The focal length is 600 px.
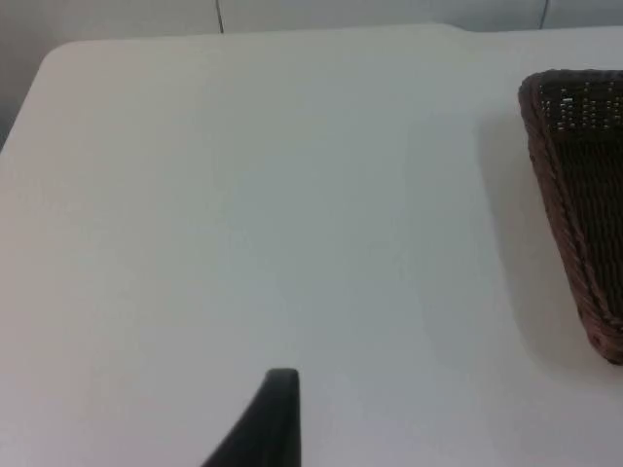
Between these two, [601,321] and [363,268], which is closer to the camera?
[601,321]

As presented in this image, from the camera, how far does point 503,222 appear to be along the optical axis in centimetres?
52.7

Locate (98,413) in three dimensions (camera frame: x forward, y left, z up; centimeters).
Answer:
(42.3, 15.2, -11.9)

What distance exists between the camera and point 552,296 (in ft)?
1.559

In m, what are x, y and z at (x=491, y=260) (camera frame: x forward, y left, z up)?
(0.500, -0.147, -0.013)

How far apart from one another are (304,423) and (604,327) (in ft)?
0.695

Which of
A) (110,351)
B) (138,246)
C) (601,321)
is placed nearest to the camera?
(601,321)

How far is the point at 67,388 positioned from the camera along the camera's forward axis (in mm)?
437

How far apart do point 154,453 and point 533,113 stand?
1.331 ft

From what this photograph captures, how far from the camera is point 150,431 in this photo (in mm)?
413

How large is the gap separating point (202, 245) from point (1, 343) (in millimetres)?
172

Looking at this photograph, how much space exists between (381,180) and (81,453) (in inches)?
13.37

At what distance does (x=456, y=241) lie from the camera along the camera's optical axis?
515 millimetres

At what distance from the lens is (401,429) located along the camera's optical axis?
1.341 feet

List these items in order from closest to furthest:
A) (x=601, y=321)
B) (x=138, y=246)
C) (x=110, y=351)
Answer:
1. (x=601, y=321)
2. (x=110, y=351)
3. (x=138, y=246)

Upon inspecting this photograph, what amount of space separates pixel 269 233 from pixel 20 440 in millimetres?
245

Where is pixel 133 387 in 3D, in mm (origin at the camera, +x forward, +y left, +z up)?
(435, 131, -104)

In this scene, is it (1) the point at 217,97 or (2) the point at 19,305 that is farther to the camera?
(1) the point at 217,97

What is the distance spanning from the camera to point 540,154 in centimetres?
49.2

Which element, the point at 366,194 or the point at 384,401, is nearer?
the point at 384,401

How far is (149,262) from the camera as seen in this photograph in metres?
0.511

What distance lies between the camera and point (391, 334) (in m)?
0.458

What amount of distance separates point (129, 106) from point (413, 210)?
335 mm
